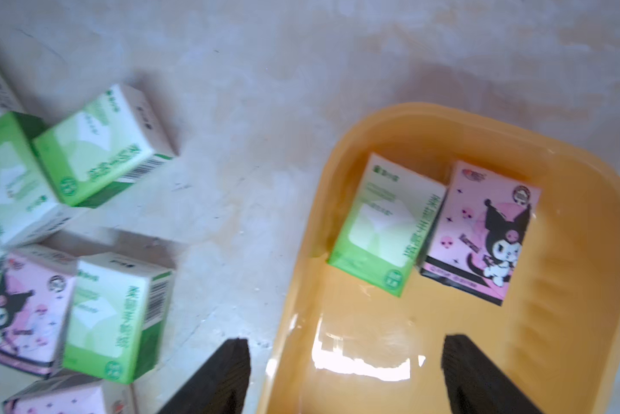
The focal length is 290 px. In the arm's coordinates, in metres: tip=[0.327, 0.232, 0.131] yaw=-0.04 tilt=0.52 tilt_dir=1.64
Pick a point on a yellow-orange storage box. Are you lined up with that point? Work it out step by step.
Yellow-orange storage box: at (553, 344)
Where the gripper would land: (350, 280)
Error right in the image ≈ 0.126 m
Error up in the image ≈ -0.028 m
Image right, in the arm's axes = (cos(yaw), sin(yaw)) = (cos(-0.04), sin(-0.04)) = (0.999, -0.040)
Image up, in the arm's axes = (-sin(yaw), cos(yaw)) = (0.040, 0.999)
Move = error right · image right + error up · image up = 0.126 · (0.999, -0.040) + (-0.028) · (0.040, 0.999) = (0.125, -0.033) m
Target = tip + move = (0.327, 0.232) + (0.125, -0.033) = (0.452, 0.199) m
Length of the move = √(0.125² + (-0.033)²) = 0.129 m
Lined up (within 0.02 m)? 0.129 ≥ 0.02, so no
